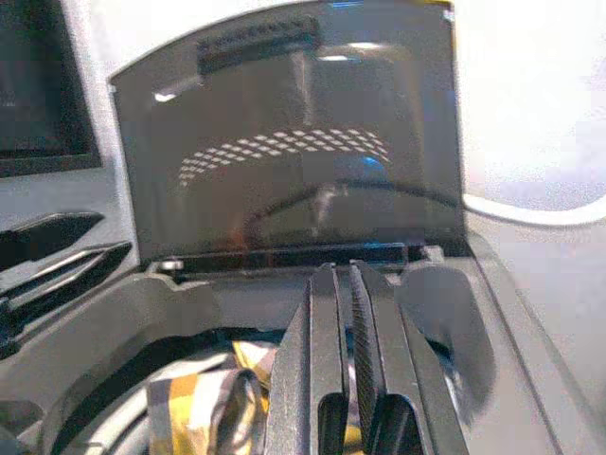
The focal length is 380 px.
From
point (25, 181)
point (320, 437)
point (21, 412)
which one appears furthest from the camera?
point (25, 181)

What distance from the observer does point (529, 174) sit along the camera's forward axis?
542mm

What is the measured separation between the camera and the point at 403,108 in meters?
0.41

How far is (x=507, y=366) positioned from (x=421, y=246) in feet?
0.64

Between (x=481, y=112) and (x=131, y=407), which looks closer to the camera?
(x=131, y=407)

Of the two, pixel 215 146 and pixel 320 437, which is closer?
pixel 320 437

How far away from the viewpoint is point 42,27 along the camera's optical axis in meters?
0.59

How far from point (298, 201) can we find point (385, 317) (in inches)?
15.47

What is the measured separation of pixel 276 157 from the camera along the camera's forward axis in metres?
0.46

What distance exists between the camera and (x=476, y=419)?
228mm

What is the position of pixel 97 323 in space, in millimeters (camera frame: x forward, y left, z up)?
(427, 235, -119)

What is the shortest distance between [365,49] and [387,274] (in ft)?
0.80

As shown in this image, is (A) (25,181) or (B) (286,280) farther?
(A) (25,181)

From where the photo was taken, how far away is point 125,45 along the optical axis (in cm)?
62.0

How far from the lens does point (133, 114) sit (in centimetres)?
48.3

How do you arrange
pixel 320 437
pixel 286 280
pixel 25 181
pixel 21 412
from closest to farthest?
pixel 320 437 < pixel 21 412 < pixel 286 280 < pixel 25 181

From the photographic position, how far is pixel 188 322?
0.49m

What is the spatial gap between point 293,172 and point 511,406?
0.33 metres

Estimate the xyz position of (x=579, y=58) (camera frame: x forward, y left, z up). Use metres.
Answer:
(0.503, -0.361, 0.210)

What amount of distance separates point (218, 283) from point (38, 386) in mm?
206

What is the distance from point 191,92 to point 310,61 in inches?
5.87

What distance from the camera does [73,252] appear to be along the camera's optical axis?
0.28m

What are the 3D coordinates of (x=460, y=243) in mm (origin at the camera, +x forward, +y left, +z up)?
(410, -168, -27)
